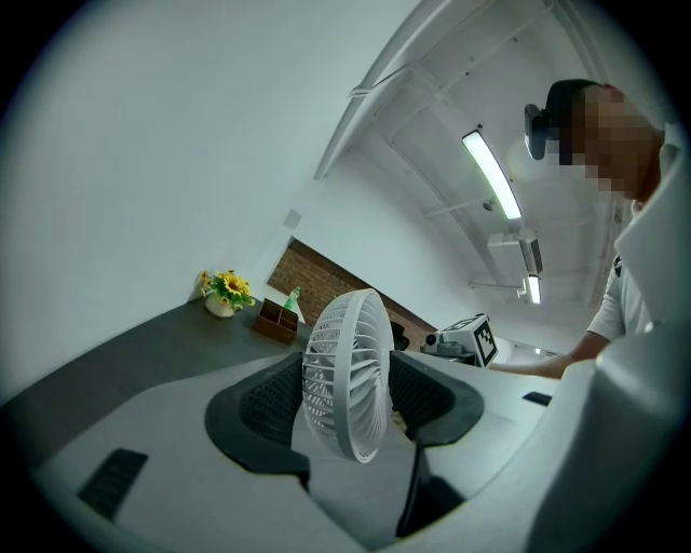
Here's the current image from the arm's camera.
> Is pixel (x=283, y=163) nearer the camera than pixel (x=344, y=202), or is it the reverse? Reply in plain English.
Pixel (x=283, y=163) is the nearer one.
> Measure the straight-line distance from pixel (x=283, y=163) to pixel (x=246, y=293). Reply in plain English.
Roughly 60.9 cm in a straight line.
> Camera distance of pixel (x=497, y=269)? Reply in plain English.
Maybe 283.9 cm.
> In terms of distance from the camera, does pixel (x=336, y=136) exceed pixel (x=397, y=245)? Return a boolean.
false
